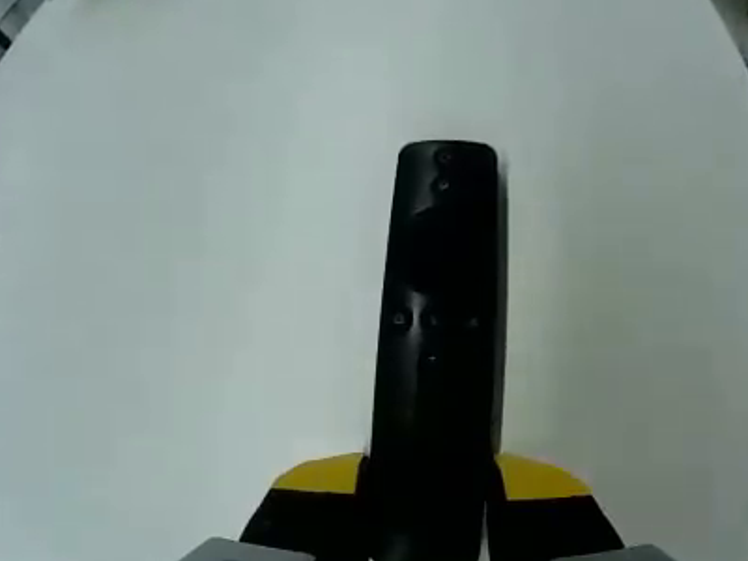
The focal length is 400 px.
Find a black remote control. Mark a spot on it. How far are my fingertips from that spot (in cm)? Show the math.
Where the fingertips would meet: at (426, 411), depth ~ 12.4 cm
Black remote control: at (427, 472), depth ~ 10.1 cm
Ahead = object depth - fingertip depth = 10.1 - 12.4 = -2.3 cm
Right of the fingertips ~ 0.1 cm
Down from the fingertips ~ 1.0 cm
Straight-line distance = sqrt(ahead**2 + right**2 + down**2) = sqrt((-2.3)**2 + 0.1**2 + 1.0**2) = 2.5 cm
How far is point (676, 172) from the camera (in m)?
0.151
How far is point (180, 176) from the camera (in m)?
0.170
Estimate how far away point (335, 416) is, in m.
0.132
